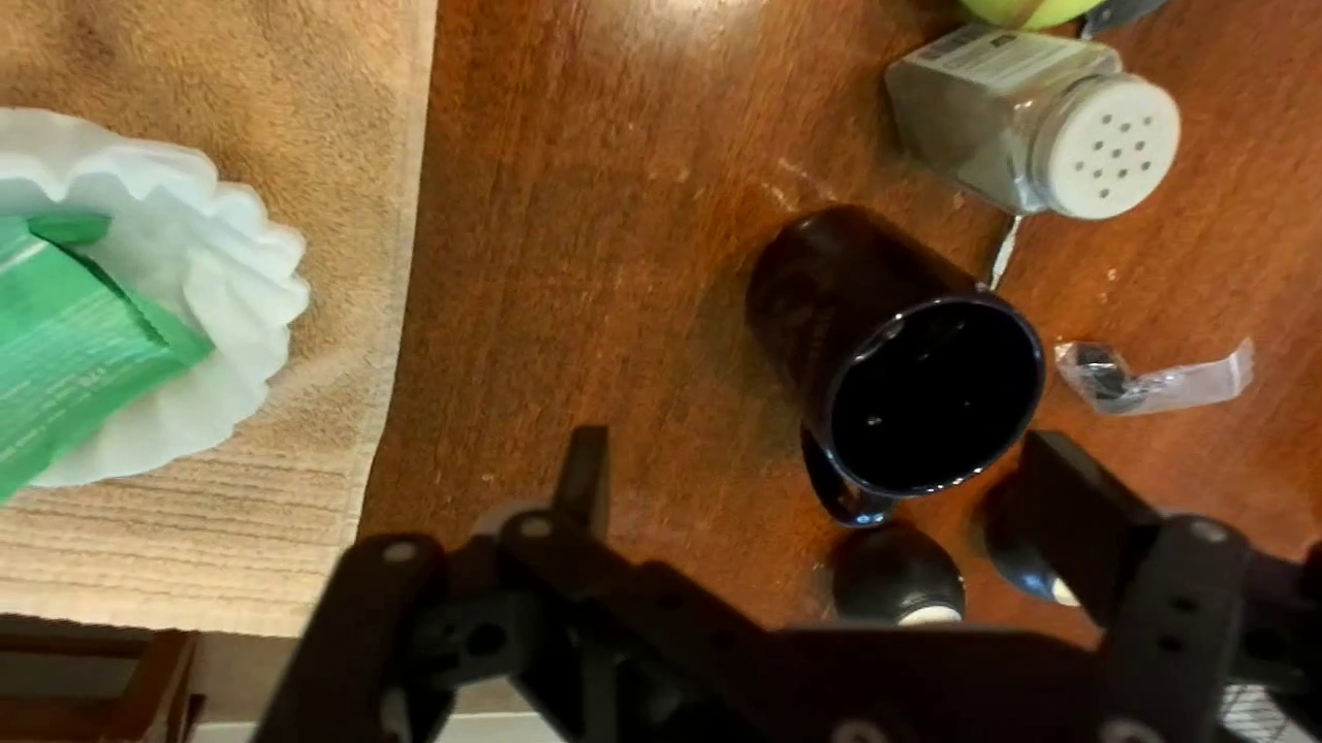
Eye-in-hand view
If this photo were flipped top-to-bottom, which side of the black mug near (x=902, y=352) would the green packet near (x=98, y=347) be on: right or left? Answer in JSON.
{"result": "left"}

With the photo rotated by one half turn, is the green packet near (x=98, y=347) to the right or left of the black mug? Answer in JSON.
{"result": "right"}

